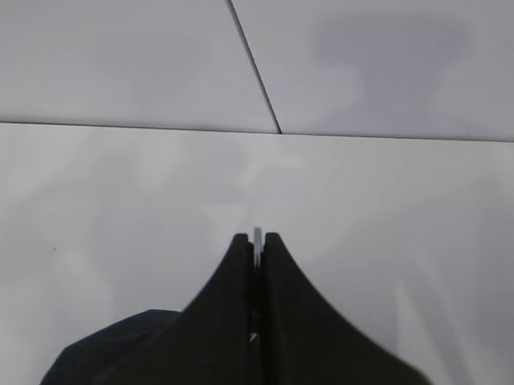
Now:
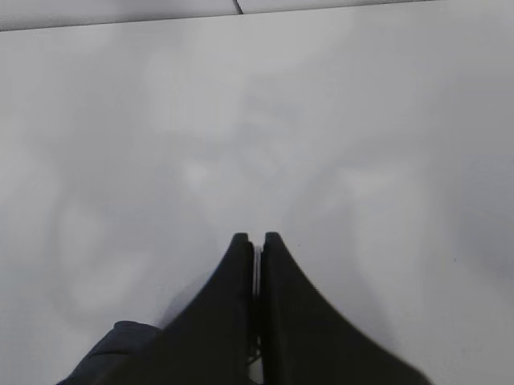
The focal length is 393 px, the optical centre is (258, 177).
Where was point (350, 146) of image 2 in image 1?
[368, 250]
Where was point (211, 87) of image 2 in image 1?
[253, 190]
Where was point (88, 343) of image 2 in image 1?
out of view
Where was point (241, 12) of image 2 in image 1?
[280, 132]
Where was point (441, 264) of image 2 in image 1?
[444, 358]
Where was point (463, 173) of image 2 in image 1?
[461, 281]
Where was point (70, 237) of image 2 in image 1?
[122, 309]
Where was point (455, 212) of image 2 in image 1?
[455, 314]
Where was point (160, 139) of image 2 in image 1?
[207, 229]
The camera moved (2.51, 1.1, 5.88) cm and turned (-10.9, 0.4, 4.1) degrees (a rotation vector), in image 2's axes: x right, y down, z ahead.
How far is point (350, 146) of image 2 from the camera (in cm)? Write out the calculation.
In image 1: (368, 250)
Lens distortion: small
Without the rotation = (368, 250) rotated by (10.9, -0.4, -4.1) degrees = (366, 167)
Shift in y = 167 - 146 = 21 px
Pixels from centre = 167 - 177 = -10 px
Depth = (focal length * move down - pixels from centre * move ahead) / shift = (393 * 1.1 - (-10) * 5.88) / 21 = (432.3 - (-58.8)) / 21 = 491.1 / 21 = 23.4 cm
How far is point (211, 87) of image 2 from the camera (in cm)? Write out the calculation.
In image 1: (253, 190)
Lens distortion: small
Without the rotation = (253, 190) rotated by (10.9, -0.4, -4.1) degrees = (248, 115)
Shift in x = 248 - 211 = 37 px
Pixels from centre = 248 - 258 = -10 px
Depth = (focal length * move right - pixels from centre * move ahead) / shift = (393 * 2.51 - (-10) * 5.88) / 37 = (986.43 - (-58.8)) / 37 = 1045.23 / 37 = 28.2 cm
